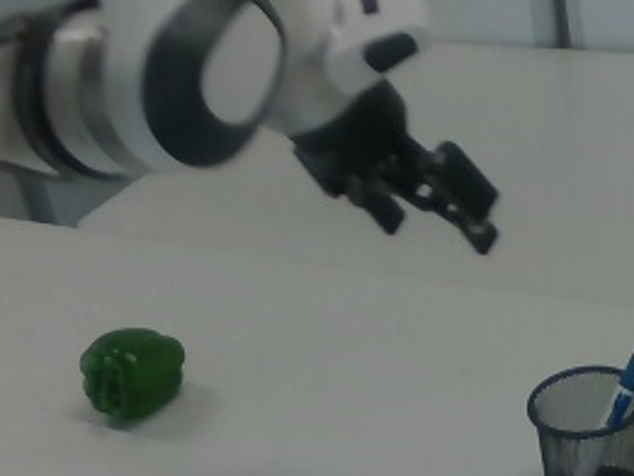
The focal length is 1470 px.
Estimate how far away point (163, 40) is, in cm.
77.8
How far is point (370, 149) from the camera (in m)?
0.946
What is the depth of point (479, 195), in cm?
98.8
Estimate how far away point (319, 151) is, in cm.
94.2
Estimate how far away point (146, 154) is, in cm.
80.4
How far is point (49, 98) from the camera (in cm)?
81.0
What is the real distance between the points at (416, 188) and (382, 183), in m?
0.024
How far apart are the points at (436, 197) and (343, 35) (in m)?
0.144
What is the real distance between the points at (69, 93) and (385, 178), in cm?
24.0
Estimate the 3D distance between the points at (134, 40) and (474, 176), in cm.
26.3
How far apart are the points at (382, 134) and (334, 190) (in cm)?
12.3
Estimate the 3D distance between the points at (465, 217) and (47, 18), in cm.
29.1
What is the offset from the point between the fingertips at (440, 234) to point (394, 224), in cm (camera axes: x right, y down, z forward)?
-3.5, -0.9, 2.3
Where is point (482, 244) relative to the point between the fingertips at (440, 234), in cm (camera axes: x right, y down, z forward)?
3.1, 1.0, -4.0
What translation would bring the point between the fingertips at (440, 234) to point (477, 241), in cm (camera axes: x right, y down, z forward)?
2.8, 0.9, -4.4
